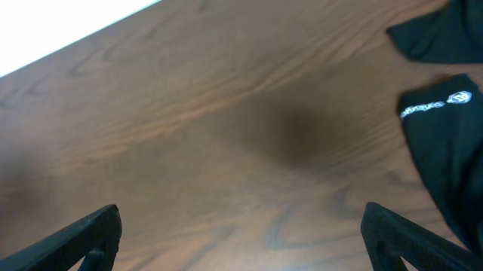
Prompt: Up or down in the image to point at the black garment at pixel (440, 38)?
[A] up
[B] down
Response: A

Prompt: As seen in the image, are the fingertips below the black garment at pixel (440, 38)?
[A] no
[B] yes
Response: B

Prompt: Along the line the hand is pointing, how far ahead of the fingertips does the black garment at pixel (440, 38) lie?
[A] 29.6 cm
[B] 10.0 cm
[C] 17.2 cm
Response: A

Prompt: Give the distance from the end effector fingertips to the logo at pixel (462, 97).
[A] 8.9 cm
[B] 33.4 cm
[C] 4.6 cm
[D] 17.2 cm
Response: B

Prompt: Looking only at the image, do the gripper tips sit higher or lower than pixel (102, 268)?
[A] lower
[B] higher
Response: B

